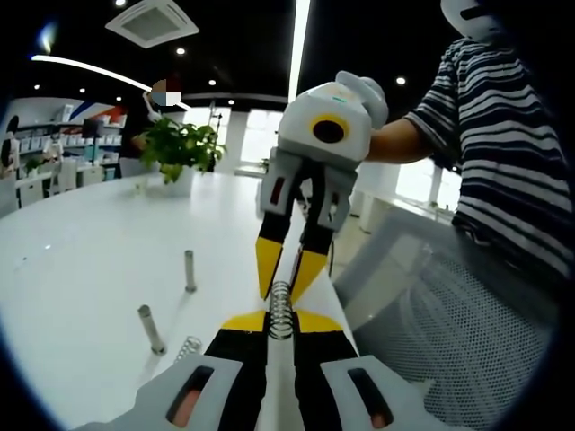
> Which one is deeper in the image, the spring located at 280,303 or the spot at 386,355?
the spot at 386,355
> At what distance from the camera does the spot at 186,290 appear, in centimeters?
roughly 22.0 cm
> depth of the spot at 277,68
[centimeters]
roughly 273.1 cm
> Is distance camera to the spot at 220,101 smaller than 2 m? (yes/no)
no
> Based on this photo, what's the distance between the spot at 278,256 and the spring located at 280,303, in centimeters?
roughly 3.7 cm
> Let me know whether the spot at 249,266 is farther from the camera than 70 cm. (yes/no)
no
